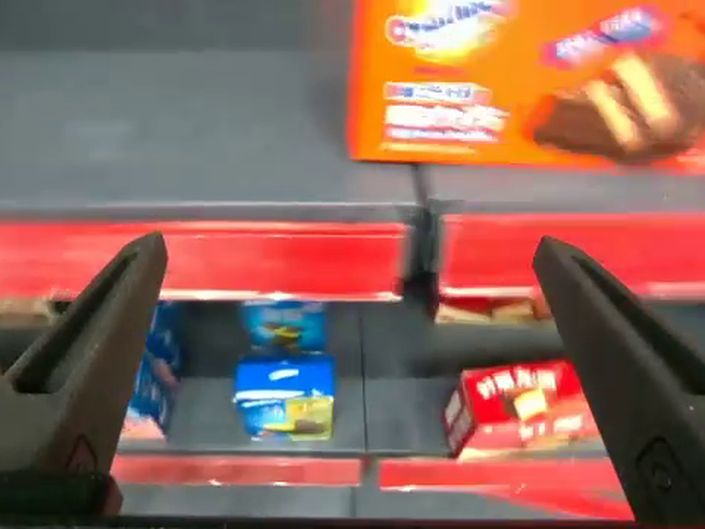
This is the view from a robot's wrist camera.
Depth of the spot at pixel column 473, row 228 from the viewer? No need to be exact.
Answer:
22 cm
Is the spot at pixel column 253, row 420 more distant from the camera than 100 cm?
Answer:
nope
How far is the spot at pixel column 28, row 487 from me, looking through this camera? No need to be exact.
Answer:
6 cm
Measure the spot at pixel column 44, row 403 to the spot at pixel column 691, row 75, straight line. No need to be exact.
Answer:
25 cm
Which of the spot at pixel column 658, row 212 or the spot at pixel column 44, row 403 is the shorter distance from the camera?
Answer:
the spot at pixel column 44, row 403
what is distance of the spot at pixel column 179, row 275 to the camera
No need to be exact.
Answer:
23 cm
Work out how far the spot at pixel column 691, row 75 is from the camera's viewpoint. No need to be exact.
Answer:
20 cm
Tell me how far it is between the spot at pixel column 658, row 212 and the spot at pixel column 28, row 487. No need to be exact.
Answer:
25 cm
